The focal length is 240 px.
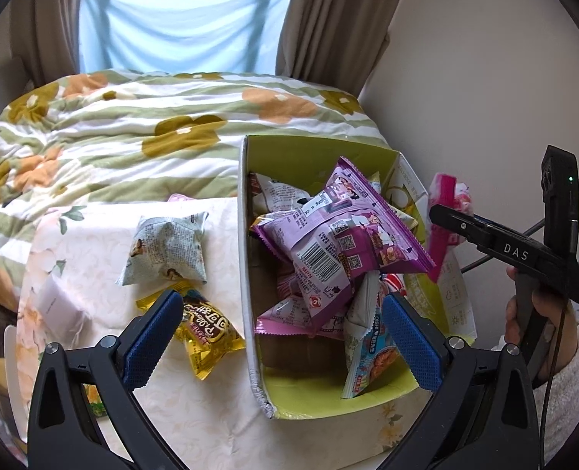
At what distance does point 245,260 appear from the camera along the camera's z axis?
194 millimetres

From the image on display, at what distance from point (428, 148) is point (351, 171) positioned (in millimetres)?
873

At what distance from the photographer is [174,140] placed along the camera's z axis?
62.6 centimetres

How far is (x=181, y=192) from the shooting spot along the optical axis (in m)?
0.574

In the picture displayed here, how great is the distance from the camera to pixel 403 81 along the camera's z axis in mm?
885

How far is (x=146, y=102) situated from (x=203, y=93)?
23.3 cm

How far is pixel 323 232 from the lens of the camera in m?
0.169

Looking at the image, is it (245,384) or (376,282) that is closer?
(376,282)

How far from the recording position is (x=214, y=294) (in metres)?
0.291

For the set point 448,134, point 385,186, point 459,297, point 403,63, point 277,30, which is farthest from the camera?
point 277,30

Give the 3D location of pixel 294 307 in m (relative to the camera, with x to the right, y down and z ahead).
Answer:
(0.005, 0.071, 0.224)

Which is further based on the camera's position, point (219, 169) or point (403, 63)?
point (403, 63)

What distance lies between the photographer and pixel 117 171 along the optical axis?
54.2 cm

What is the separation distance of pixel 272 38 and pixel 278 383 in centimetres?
150.7

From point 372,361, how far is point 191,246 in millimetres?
220

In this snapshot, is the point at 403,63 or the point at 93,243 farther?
the point at 403,63

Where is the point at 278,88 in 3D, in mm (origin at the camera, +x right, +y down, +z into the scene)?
(-49, -674, 941)

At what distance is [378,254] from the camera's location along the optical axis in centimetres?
16.1

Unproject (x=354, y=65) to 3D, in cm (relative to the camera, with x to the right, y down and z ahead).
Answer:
(39.4, -99.7, 110.0)

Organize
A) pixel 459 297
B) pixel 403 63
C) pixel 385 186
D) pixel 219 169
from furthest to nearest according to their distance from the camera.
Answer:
pixel 403 63 → pixel 219 169 → pixel 385 186 → pixel 459 297

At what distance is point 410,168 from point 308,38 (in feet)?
3.592

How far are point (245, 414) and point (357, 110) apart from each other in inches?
47.24

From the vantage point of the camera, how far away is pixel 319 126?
33.49 inches
